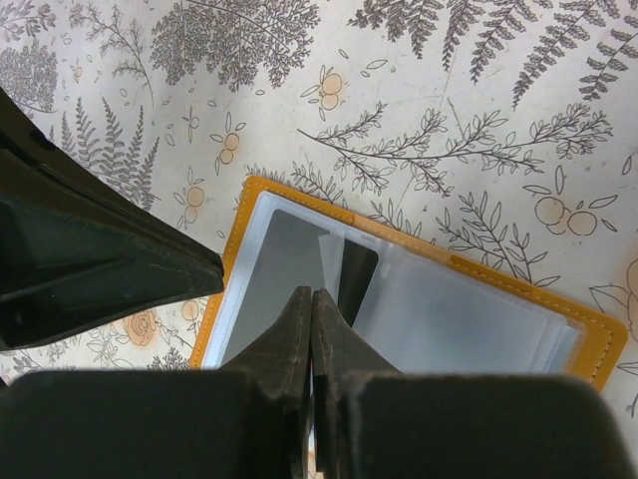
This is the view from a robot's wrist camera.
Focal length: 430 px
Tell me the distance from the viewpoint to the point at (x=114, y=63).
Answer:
The camera is 27.9 centimeters from the point at (x=114, y=63).
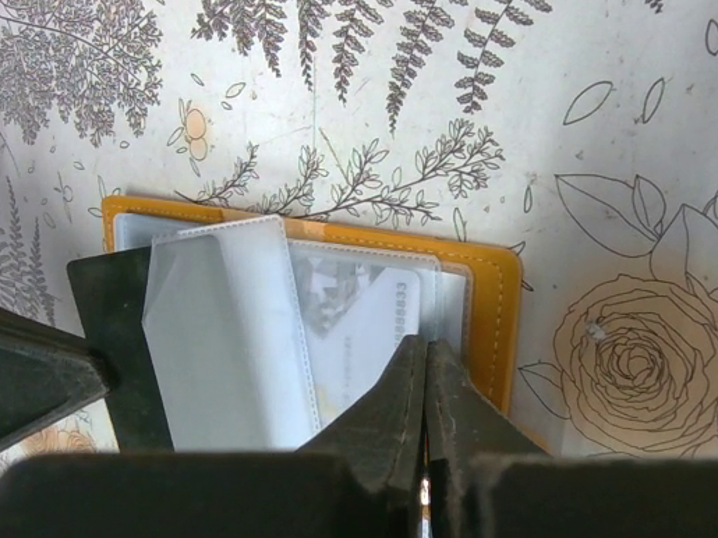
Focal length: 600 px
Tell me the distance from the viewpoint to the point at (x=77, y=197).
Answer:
The camera is 25.3 centimeters from the point at (x=77, y=197).
